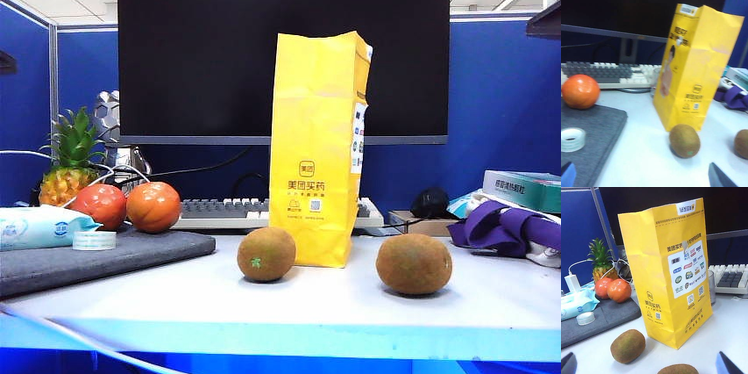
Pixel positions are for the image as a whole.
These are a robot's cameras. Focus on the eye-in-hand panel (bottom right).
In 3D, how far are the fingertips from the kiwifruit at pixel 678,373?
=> 196 mm
